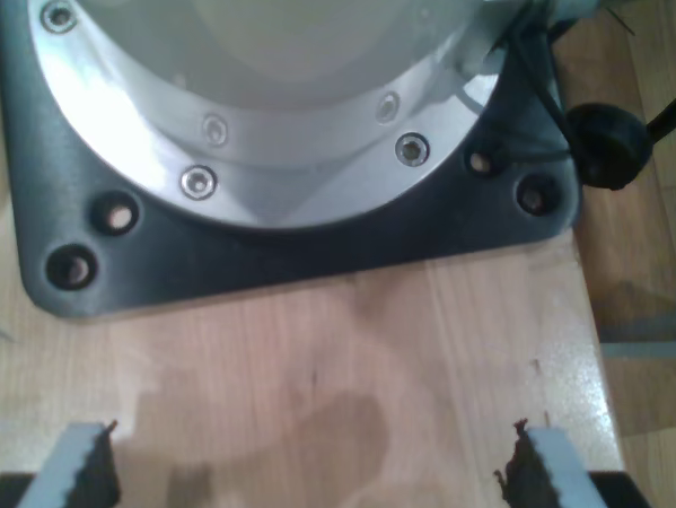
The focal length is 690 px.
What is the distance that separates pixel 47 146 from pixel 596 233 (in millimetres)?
957

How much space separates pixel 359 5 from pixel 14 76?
133mm

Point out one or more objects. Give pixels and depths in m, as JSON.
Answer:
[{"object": "dark base plate", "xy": [284, 259], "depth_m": 0.169}]

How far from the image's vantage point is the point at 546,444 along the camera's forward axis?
0.116 metres

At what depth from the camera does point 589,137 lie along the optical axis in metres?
0.191

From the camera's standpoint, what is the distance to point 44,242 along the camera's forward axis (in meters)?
0.172

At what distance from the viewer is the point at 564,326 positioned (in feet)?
0.622

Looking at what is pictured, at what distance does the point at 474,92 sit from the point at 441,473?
9.8cm

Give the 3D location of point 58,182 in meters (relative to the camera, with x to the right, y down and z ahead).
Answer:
(-0.070, -0.018, 0.174)

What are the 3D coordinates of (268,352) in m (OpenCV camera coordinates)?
(-0.018, 0.026, 0.181)

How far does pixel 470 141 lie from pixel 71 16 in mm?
103

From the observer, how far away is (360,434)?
18.1 cm

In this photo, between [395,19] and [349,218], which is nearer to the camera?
[395,19]

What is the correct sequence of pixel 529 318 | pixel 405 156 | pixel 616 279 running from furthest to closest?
1. pixel 616 279
2. pixel 529 318
3. pixel 405 156

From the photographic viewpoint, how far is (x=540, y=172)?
19.0 cm

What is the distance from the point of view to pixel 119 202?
175 millimetres

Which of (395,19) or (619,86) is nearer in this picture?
(395,19)

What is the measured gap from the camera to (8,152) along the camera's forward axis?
0.174 metres
